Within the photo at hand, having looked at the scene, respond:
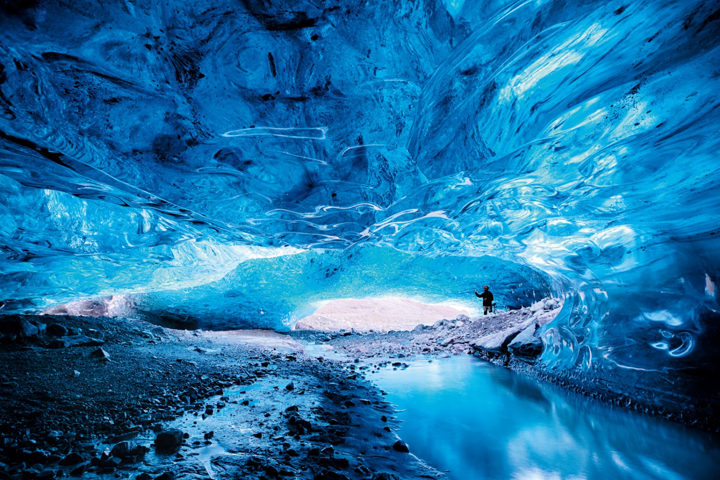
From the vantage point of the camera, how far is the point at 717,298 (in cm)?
325

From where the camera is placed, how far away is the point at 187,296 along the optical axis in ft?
38.7

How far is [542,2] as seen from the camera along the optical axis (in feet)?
7.45

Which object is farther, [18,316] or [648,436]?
[18,316]

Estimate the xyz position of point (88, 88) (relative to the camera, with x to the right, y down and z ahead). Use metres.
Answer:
(-2.56, -1.43, 2.82)

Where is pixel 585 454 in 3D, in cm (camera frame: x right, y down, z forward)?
(188, 179, 250)

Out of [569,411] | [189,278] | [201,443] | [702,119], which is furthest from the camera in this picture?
[189,278]

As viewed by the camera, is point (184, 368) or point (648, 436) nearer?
point (648, 436)

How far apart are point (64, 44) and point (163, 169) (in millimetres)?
1891

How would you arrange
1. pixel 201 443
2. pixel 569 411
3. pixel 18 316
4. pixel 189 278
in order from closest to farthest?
1. pixel 201 443
2. pixel 569 411
3. pixel 18 316
4. pixel 189 278

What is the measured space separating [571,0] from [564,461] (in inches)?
138

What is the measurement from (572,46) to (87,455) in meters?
4.60

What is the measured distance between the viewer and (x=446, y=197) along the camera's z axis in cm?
505

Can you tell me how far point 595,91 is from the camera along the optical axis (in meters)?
2.70

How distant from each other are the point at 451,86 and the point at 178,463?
377 cm

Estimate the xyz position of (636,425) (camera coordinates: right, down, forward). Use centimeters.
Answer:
(292, 195, 315)

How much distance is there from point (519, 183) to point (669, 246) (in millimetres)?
1889

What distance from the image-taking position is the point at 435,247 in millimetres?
7785

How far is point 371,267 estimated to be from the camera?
9.63 metres

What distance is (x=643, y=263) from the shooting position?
3.98m

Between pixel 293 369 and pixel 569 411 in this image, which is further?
pixel 293 369

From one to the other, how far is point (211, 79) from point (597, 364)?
19.5ft

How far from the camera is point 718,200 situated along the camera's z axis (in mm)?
3084
